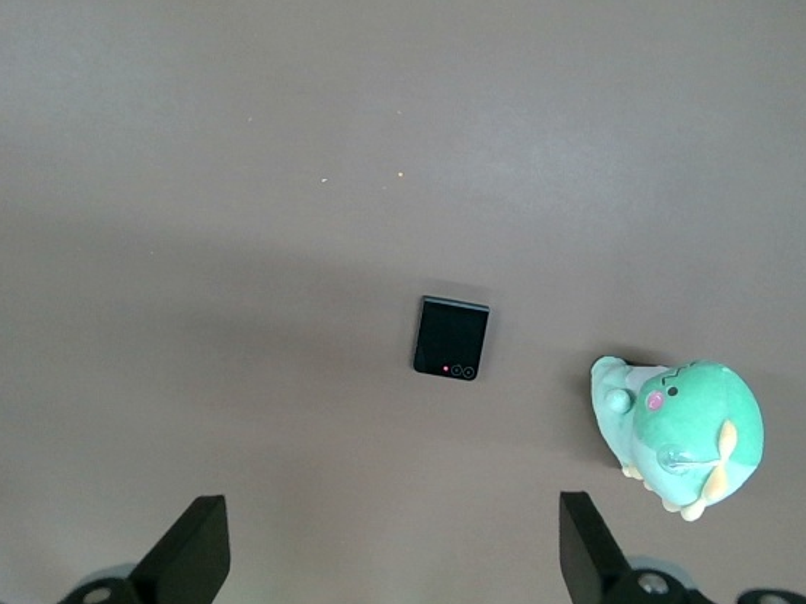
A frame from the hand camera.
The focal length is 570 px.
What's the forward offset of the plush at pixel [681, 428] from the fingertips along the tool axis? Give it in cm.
I'd say 28.0cm.
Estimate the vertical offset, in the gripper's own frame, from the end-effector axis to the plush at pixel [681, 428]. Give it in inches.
It's 3.1in down.
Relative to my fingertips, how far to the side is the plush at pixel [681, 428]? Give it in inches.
Approximately 8.5in right.
